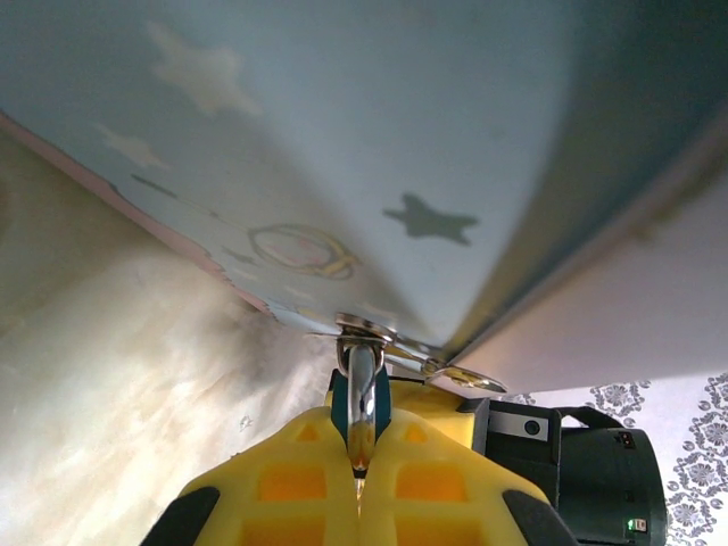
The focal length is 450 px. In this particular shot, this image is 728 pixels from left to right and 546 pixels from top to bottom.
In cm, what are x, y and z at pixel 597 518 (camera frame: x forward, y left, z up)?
(22.1, -12.1, -12.1)

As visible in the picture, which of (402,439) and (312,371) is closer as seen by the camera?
(402,439)

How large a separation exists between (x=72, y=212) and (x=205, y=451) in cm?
11.3

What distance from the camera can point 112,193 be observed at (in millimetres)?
70

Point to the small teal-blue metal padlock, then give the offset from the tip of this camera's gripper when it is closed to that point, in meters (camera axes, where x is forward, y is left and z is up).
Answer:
(362,386), offset (-0.005, 0.000, 0.013)

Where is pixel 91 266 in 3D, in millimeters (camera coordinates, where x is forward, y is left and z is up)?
(78, 46, 2)

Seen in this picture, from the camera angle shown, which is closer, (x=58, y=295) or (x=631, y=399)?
(x=58, y=295)

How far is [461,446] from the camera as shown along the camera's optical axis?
77 mm

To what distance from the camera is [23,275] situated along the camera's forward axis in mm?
66

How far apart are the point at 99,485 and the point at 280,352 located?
0.10 metres

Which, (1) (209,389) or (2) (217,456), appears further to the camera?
(2) (217,456)

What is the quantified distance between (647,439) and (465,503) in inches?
9.20

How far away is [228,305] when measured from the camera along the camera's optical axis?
0.13 m

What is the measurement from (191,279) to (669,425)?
730 mm

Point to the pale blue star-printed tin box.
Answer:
(375, 125)

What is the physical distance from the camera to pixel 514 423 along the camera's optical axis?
0.19 metres

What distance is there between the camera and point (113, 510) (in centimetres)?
11.3

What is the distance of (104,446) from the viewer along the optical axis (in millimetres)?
100

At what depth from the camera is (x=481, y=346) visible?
0.263 ft
